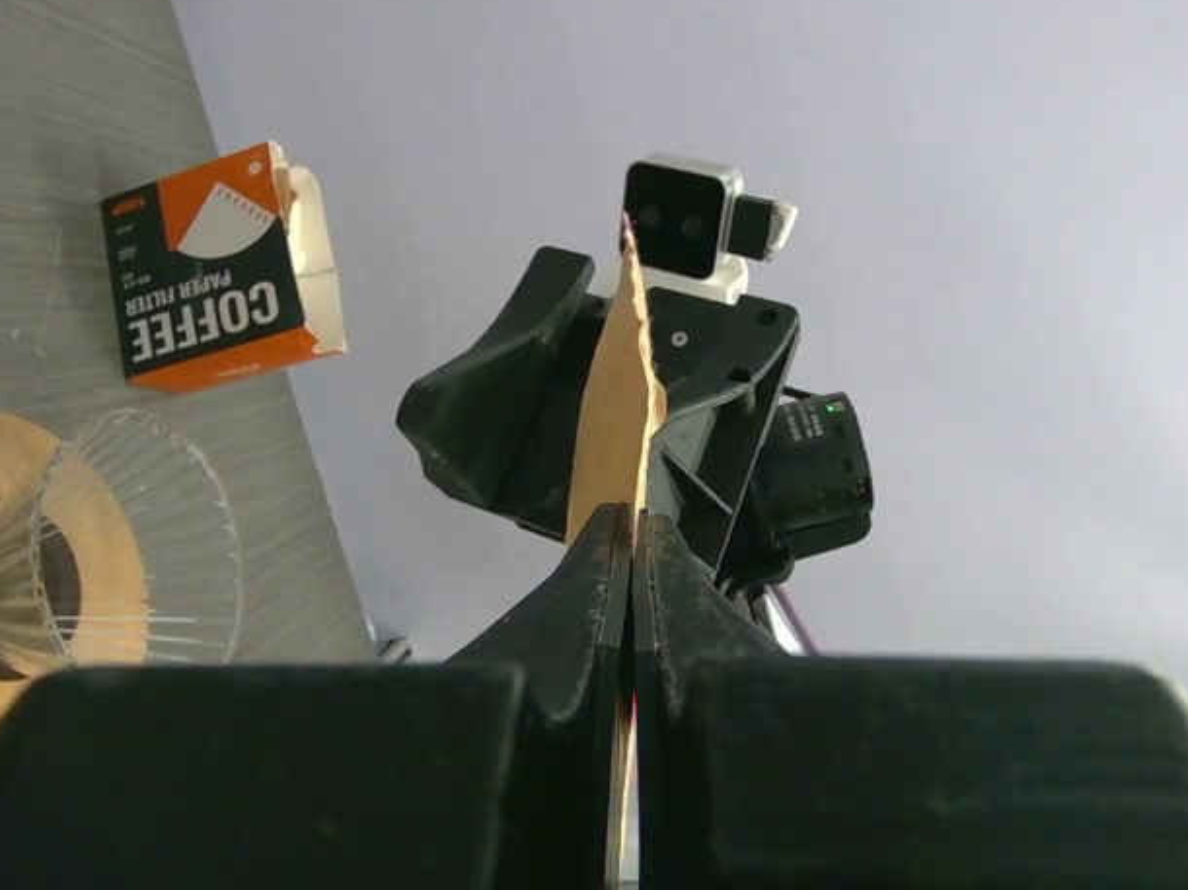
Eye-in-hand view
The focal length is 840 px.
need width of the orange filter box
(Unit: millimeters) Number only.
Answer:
144
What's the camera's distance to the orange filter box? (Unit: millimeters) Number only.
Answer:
555
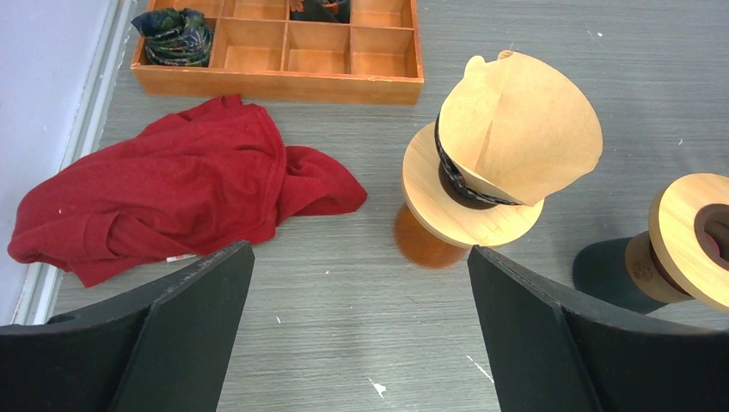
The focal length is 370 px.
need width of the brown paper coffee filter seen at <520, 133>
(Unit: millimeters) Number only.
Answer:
98
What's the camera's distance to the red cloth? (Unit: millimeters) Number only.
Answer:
370
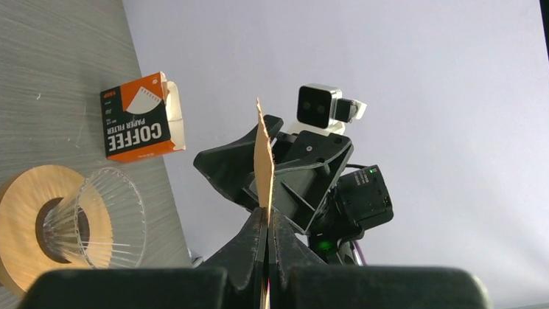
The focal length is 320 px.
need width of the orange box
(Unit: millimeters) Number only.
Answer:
143
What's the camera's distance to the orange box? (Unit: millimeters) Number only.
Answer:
574
